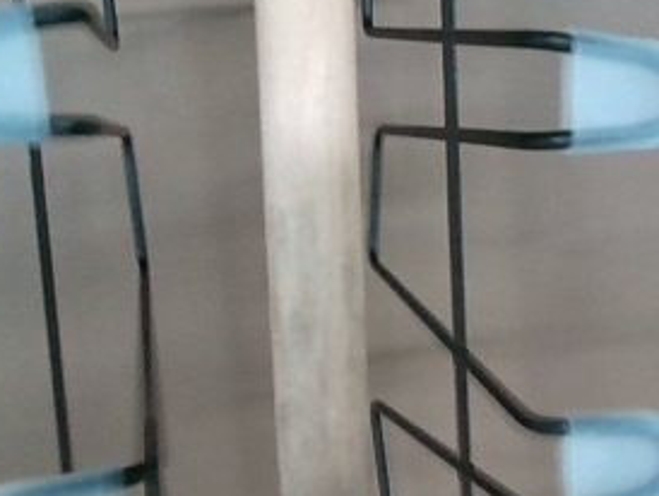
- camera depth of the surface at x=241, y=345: 371 mm
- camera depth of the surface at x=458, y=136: 340 mm
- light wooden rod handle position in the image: x=309, y=203
